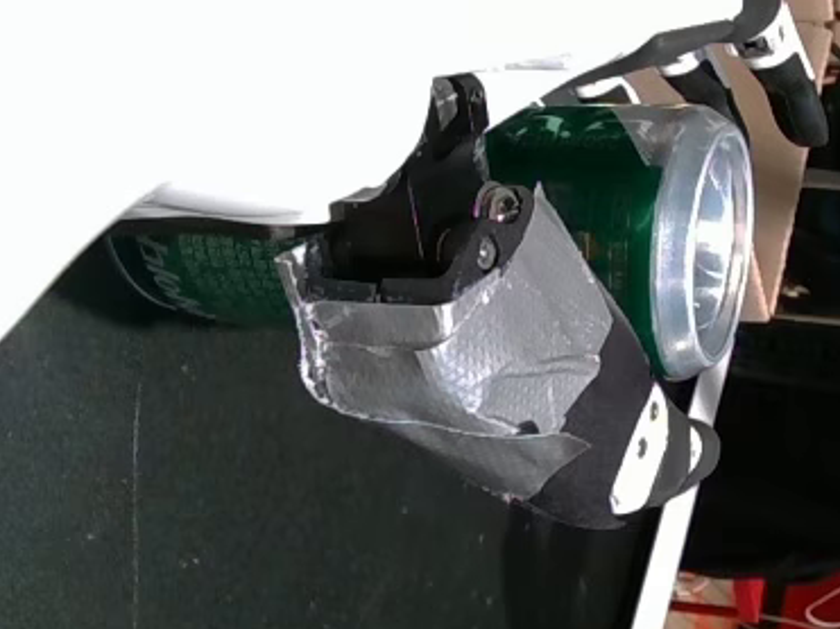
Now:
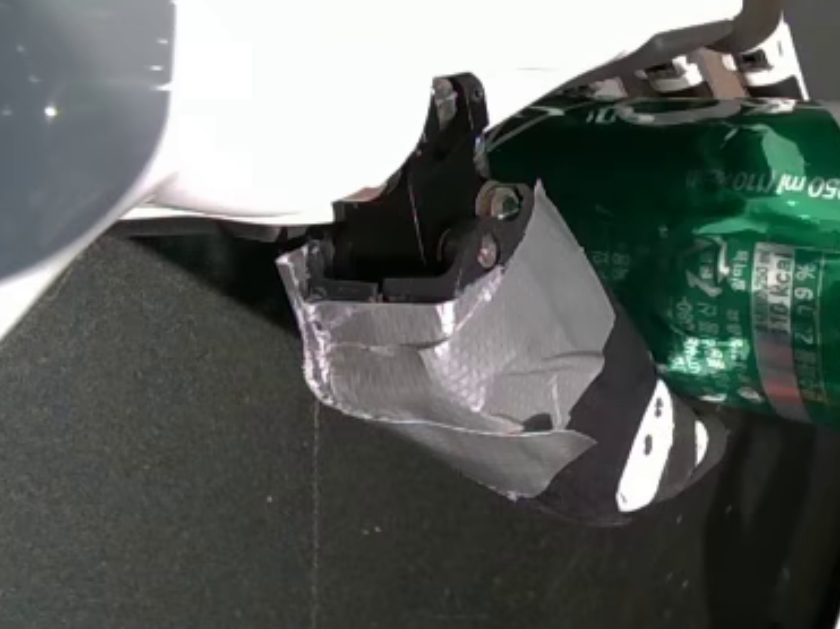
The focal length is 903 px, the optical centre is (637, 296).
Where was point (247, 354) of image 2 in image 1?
[67, 396]
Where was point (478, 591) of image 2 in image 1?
[294, 617]
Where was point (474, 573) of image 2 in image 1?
[289, 600]
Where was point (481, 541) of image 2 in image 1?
[295, 569]
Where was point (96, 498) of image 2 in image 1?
out of view
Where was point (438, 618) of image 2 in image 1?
out of view
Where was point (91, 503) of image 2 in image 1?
out of view
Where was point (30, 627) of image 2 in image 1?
out of view
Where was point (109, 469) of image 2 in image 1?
out of view
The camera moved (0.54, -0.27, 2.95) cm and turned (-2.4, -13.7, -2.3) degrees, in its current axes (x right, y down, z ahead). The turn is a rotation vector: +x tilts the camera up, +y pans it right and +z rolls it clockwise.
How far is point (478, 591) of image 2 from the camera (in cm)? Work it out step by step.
In image 1: (294, 617)
Lens distortion: small
With the camera's turn undone = (294, 617) rotated by (2.4, 13.7, 2.3) degrees = (517, 549)
Shift in y = 549 − 591 = -42 px
Pixels from centre = 549 − 296 = 253 px
Depth = (focal length × move down − pixels from centre × move ahead) ÷ shift = (903 × (-0.27) − 253 × 2.95) ÷ (-42) = (-243.81 − 746.35) ÷ (-42) = -990.16 ÷ (-42) = 23.6 cm
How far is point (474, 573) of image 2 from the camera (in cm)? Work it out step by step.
In image 1: (289, 600)
Lens distortion: small
With the camera's turn undone = (289, 600) rotated by (2.4, 13.7, 2.3) degrees = (513, 533)
Shift in y = 533 − 573 = -40 px
Pixels from centre = 533 − 296 = 237 px
Depth = (focal length × move down − pixels from centre × move ahead) ÷ shift = (903 × (-0.27) − 237 × 2.95) ÷ (-40) = (-243.81 − 699.15) ÷ (-40) = -942.96 ÷ (-40) = 23.6 cm
